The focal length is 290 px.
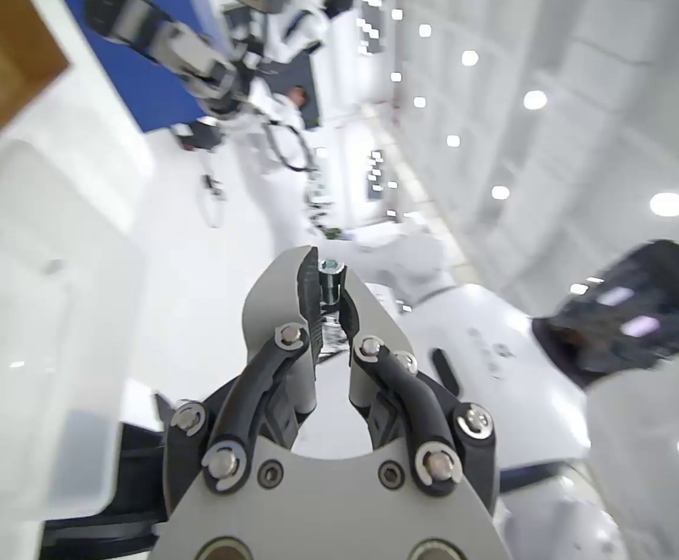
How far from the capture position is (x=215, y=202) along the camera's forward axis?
2.694 m

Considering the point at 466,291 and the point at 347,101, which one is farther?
the point at 347,101

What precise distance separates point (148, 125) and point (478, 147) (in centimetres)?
594.9

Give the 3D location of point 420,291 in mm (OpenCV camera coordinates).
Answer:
(154, 22, 552)

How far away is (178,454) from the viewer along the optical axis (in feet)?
0.209

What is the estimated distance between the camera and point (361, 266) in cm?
60.6

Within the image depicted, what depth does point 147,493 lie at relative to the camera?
2.149 ft

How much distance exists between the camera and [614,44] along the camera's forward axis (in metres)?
2.822

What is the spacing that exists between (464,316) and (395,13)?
8.330 metres

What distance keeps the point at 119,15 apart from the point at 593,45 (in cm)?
490.2

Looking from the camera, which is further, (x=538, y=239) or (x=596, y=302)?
(x=538, y=239)

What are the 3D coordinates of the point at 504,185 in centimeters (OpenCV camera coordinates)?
(307.4, -175.3, 528.7)

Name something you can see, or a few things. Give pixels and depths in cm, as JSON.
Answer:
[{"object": "small silver bolt", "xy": [332, 282], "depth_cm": 13.0}]

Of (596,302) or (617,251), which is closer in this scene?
(596,302)

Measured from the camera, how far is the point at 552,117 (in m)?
3.866

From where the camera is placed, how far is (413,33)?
5986mm

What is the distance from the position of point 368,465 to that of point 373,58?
8.486 meters

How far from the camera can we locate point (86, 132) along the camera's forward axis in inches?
17.18
